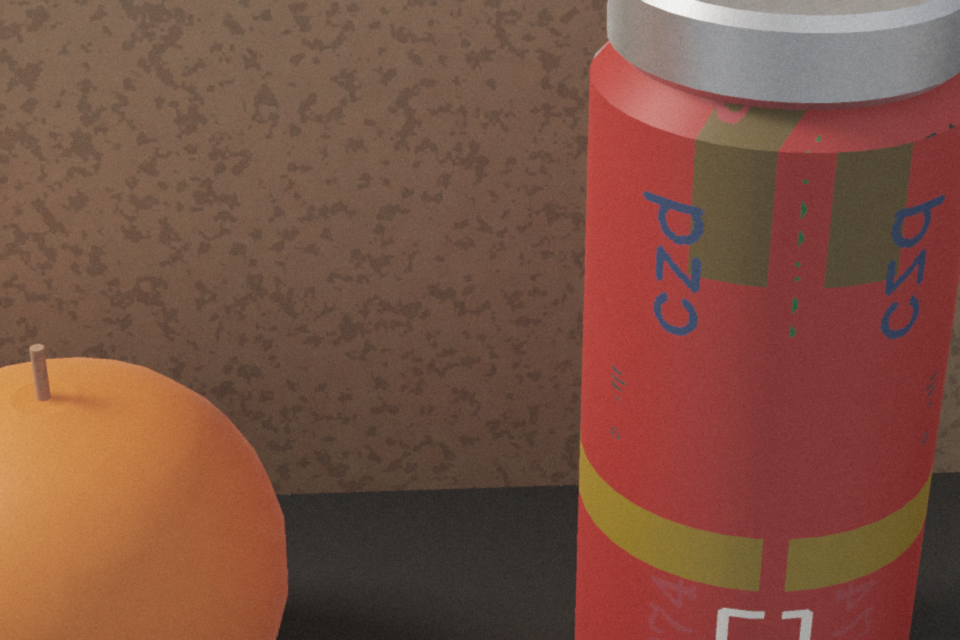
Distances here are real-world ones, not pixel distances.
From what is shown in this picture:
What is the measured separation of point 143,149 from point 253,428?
0.073 meters

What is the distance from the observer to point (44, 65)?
37.4cm

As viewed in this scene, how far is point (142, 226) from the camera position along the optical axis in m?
0.393

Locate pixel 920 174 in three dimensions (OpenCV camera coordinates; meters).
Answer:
(0.068, -0.022, 0.281)

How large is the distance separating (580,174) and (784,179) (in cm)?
11.9

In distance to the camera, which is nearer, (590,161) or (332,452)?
(590,161)

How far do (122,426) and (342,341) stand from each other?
0.097m

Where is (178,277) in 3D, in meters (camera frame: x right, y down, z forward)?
(-0.066, -0.009, 0.399)

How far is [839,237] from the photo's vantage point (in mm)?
282

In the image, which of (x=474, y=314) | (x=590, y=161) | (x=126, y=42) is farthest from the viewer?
(x=474, y=314)

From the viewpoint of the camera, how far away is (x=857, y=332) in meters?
0.291

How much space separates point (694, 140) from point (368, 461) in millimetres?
169

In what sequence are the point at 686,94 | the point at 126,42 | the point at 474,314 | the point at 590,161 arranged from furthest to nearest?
the point at 474,314 > the point at 126,42 > the point at 590,161 > the point at 686,94

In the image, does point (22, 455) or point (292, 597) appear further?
point (292, 597)

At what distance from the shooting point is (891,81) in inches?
10.77

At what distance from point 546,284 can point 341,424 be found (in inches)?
2.30

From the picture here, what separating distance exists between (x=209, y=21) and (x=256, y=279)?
0.196 ft

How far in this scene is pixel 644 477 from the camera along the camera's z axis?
1.029 ft

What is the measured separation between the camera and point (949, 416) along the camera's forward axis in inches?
16.83

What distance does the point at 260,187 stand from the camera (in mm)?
390

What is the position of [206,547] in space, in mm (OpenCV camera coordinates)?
(-47, 39, 314)

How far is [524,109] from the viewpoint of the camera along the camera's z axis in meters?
0.384

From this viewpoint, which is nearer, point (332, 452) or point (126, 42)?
point (126, 42)
